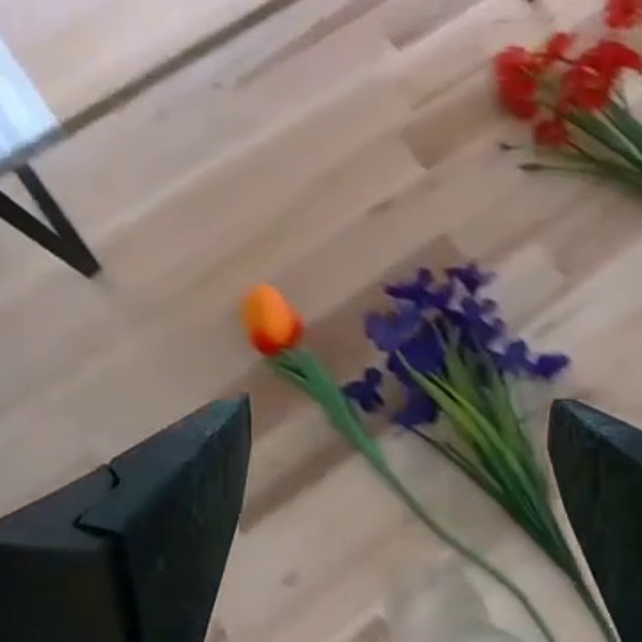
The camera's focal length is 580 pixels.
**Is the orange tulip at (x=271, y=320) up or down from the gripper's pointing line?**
It's down.

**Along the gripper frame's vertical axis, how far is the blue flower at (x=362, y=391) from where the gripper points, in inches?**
It's 4.6 in down.

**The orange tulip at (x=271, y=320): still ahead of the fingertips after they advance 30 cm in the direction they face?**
no

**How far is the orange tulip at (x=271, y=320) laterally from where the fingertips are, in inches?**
That's 2.5 in left.

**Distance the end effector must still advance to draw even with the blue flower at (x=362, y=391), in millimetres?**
250 mm in the pointing direction.

